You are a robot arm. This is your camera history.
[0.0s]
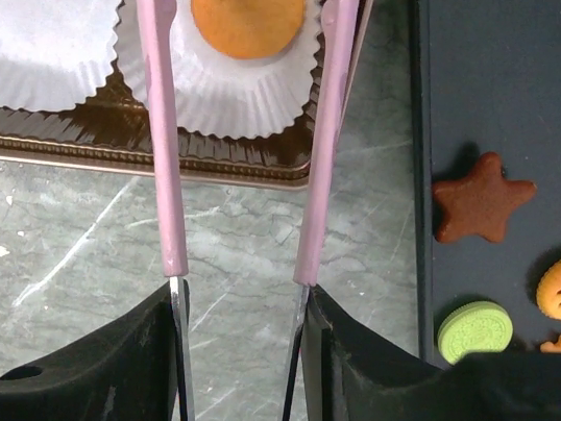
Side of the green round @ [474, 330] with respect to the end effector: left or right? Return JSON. {"answer": "right"}
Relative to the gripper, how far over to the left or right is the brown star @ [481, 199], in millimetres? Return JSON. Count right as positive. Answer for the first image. {"right_mm": 112}
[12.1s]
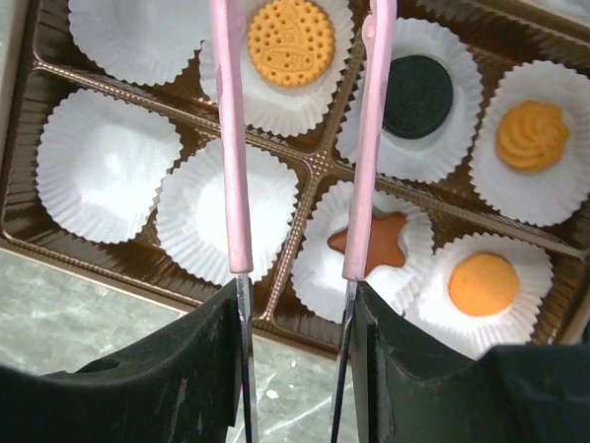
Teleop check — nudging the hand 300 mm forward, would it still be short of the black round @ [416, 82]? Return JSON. {"answer": false}
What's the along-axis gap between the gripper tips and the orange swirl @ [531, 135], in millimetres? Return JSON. {"answer_mm": 119}
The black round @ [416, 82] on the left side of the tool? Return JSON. {"answer": false}
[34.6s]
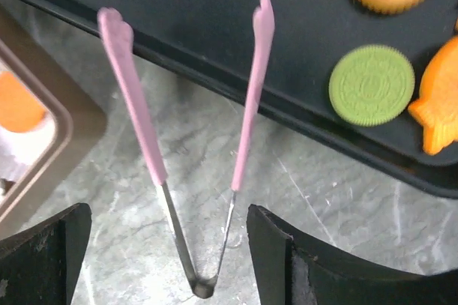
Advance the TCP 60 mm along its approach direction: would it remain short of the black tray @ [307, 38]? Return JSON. {"answer": true}
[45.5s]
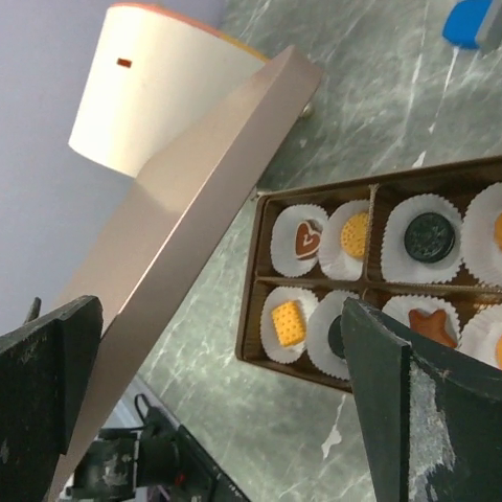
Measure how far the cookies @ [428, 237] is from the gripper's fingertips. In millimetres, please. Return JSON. {"answer_mm": 315}
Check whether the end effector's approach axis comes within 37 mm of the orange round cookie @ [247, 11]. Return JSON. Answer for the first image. {"answer": false}
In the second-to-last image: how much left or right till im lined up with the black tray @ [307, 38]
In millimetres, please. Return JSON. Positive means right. {"right_mm": 80}
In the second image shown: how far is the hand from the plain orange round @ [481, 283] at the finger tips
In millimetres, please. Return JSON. {"answer_mm": 165}
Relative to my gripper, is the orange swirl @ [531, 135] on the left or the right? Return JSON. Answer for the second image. {"answer": "right"}
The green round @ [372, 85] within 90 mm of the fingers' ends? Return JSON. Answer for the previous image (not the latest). {"answer": false}
